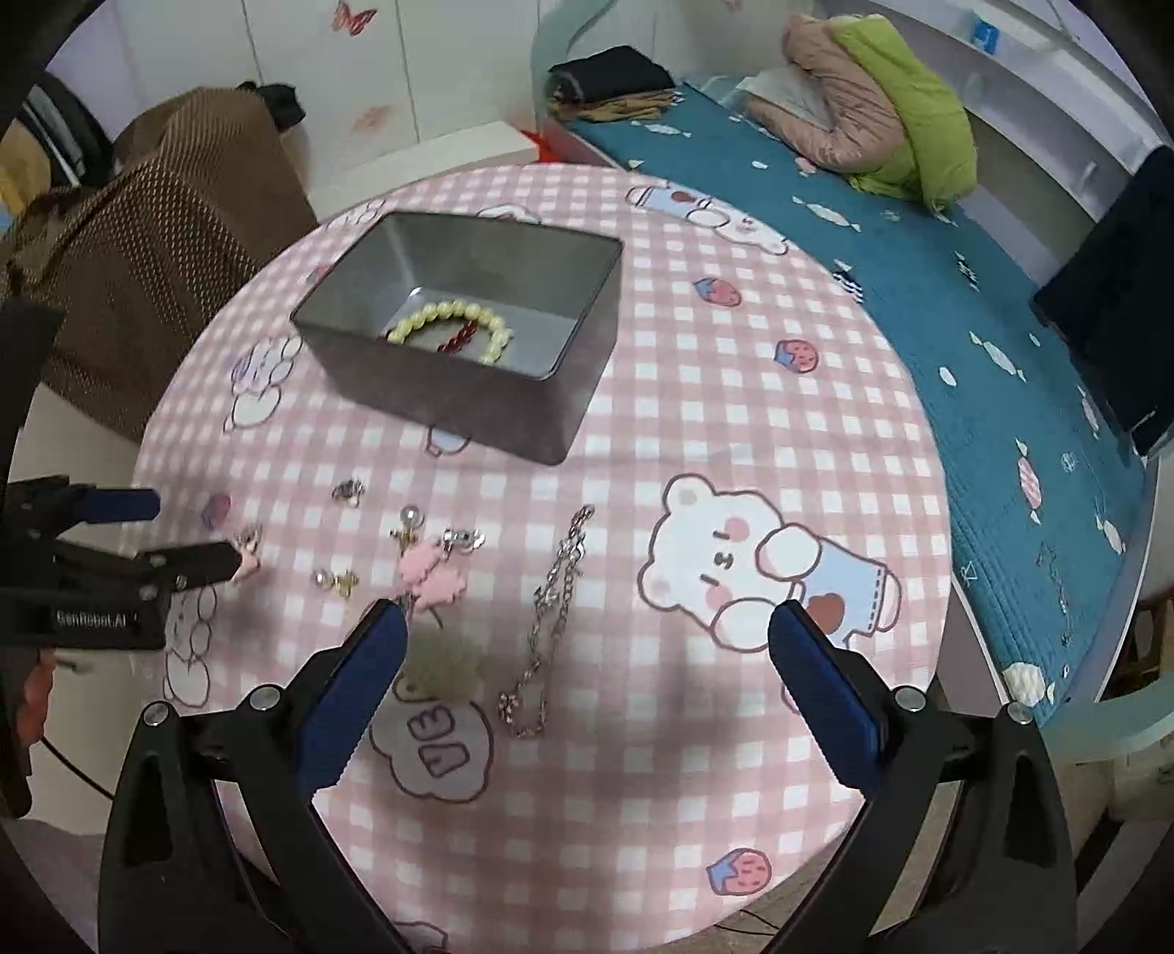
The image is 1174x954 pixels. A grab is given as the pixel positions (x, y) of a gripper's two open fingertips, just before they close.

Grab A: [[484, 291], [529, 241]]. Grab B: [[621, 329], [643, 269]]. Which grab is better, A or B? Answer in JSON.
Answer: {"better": "A", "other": "finger_hits_object"}

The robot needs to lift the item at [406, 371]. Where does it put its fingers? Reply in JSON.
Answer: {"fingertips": [[379, 429], [429, 343]]}

